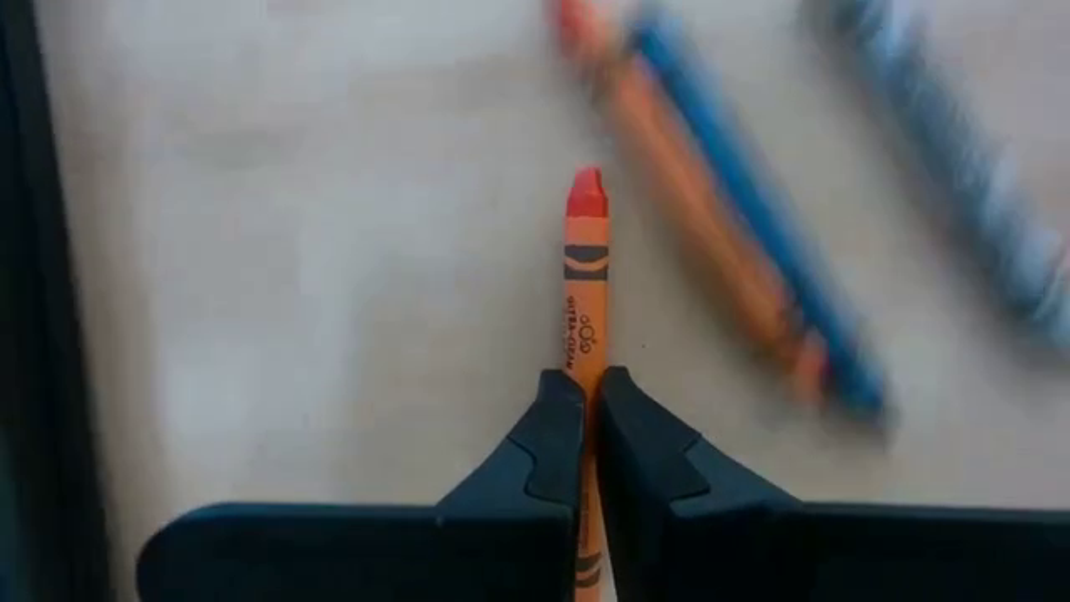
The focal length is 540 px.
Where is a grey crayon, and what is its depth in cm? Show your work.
Pixel: (1020, 248)
Edge pixels: (933, 178), (990, 140)
Apparent size = sqrt((990 - 933)**2 + (178 - 140)**2) = 69 px
Real size ~ 1.2 cm
Depth = focal length * real size / apparent size = 540 * 1.2 / 69 = 9.4 cm
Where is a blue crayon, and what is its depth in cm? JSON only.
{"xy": [856, 378], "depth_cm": 10.0}
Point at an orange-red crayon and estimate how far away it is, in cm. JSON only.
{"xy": [589, 201], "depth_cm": 9.8}
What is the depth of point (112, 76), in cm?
10.8
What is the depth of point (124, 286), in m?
0.112
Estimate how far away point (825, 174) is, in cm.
10.0
